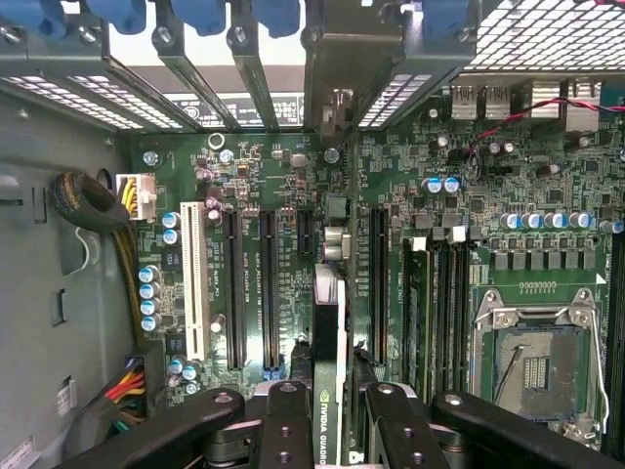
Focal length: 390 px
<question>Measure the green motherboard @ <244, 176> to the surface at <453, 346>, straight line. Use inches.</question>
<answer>6.1 inches.</answer>
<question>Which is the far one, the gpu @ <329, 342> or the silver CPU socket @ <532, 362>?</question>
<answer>The silver CPU socket.</answer>
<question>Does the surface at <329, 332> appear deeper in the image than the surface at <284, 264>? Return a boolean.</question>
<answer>False</answer>
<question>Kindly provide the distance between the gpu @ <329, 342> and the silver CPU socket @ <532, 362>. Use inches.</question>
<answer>6.4 inches.</answer>
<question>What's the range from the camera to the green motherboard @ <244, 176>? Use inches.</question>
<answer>8.4 inches.</answer>
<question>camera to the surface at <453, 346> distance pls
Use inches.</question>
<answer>8.8 inches.</answer>
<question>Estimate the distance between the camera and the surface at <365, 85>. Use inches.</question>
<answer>5.4 inches.</answer>
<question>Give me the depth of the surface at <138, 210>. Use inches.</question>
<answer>7.5 inches.</answer>
